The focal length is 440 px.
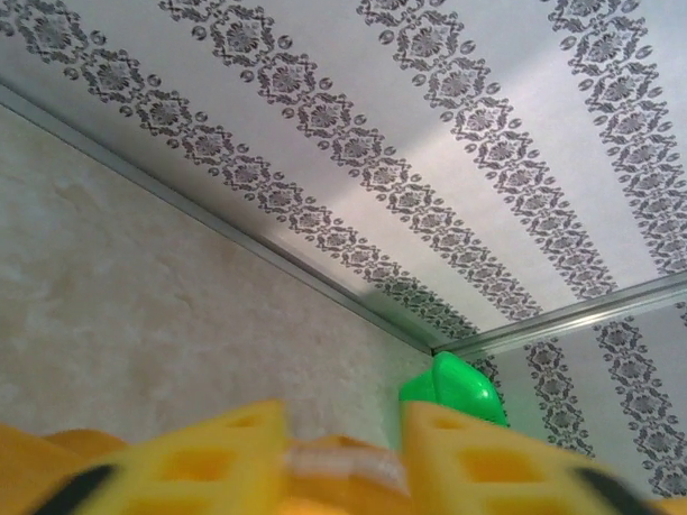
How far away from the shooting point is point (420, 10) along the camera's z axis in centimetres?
40.7

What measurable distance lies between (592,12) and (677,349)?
593 mm

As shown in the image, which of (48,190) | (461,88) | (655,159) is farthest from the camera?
(655,159)

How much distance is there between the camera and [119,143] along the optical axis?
0.51 metres

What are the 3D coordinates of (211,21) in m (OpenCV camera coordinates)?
(-0.123, -0.220, 0.409)

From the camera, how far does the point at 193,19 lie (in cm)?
40.8

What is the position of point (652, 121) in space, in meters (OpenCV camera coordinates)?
(0.359, -0.157, 0.510)

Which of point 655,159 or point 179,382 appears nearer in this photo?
point 179,382

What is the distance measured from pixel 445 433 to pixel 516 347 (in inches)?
36.10

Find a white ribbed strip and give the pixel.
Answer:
[337,459]

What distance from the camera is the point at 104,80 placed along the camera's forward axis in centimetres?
45.3

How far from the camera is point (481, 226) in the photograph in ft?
2.16

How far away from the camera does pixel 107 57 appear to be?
433mm

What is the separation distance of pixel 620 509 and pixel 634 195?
67.5 cm

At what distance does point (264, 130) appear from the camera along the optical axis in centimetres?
51.1

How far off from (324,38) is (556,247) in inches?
19.28

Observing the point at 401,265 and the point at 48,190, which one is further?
the point at 401,265

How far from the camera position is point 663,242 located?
0.69 m
